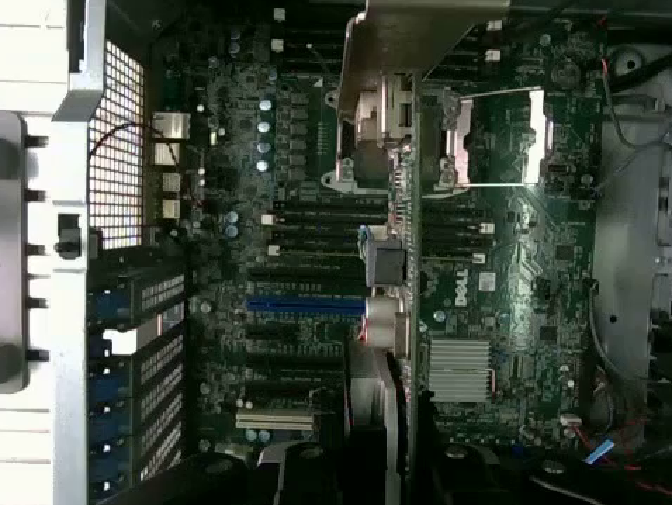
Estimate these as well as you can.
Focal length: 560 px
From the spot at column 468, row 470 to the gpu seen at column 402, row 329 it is 4 centimetres.
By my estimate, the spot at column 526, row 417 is 39 centimetres from the camera.
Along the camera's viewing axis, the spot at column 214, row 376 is 40 centimetres out.
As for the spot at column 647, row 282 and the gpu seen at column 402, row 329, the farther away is the spot at column 647, row 282.
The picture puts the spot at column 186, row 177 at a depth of 38 centimetres.
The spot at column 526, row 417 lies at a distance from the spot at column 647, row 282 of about 13 centimetres.
